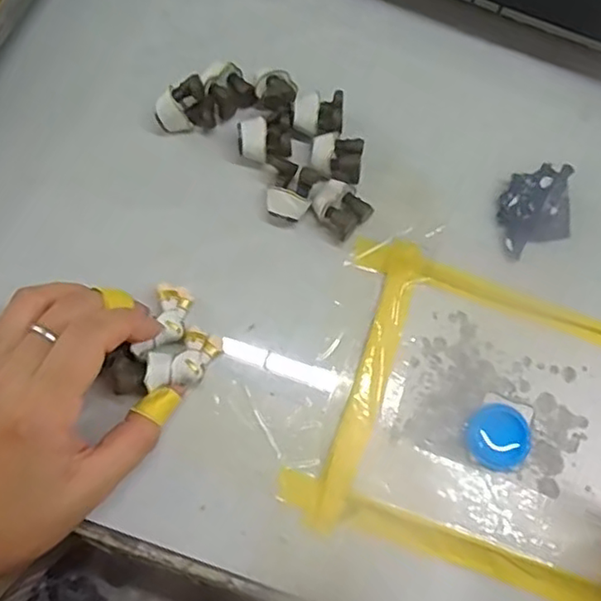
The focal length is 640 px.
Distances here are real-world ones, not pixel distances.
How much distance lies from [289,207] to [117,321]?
0.351ft

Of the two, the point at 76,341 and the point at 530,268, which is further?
the point at 530,268

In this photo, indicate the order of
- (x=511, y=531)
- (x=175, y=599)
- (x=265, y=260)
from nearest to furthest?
(x=511, y=531) < (x=265, y=260) < (x=175, y=599)

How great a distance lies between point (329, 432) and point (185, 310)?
0.090 m

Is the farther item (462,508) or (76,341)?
(462,508)

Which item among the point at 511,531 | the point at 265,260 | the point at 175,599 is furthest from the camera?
the point at 175,599

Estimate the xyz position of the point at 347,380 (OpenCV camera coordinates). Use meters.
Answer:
(0.023, 0.039, 0.308)

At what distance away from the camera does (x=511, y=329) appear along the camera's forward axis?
1.039ft

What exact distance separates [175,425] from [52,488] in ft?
0.215

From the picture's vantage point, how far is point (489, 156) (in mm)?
345

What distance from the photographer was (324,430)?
0.302m

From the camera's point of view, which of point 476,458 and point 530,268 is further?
point 530,268

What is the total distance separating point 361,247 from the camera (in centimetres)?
32.5

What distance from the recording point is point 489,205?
1.101 feet

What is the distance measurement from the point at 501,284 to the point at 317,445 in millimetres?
124

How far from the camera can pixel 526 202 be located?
1.047 feet

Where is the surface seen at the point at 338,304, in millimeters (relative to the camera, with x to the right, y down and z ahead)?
(19, 2, 319)

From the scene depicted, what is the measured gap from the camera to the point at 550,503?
0.293 meters

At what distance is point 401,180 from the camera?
0.338m

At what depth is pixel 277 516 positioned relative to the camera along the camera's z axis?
0.292 meters

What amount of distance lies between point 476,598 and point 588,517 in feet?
0.206

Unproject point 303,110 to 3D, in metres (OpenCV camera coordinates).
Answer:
(0.001, -0.097, 0.324)

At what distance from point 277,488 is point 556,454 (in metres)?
0.133
